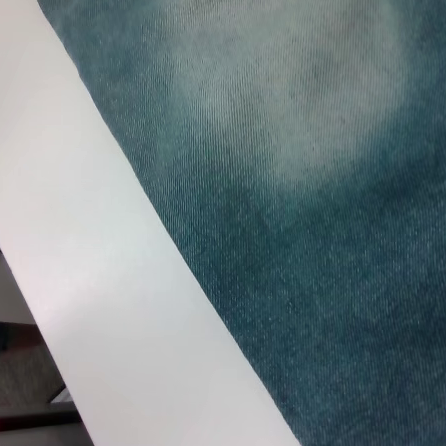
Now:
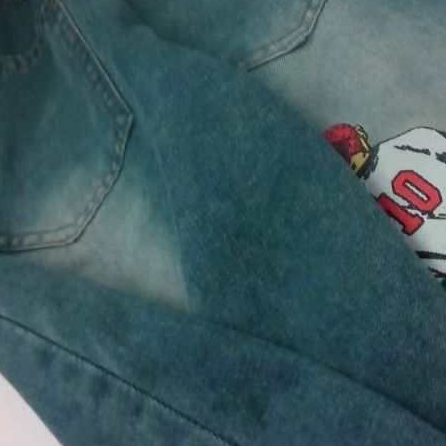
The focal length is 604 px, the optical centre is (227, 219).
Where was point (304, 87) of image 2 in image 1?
out of view
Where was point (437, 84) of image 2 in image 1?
out of view
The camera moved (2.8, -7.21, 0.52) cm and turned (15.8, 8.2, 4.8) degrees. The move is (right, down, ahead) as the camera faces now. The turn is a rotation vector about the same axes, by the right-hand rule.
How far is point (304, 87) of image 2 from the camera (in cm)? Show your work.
Same point in image 1: out of view, so can't triangulate
Depth by eye ≈ 27.5 cm
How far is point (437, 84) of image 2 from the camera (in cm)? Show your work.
Same point in image 1: out of view, so can't triangulate
Depth by eye ≈ 24.9 cm
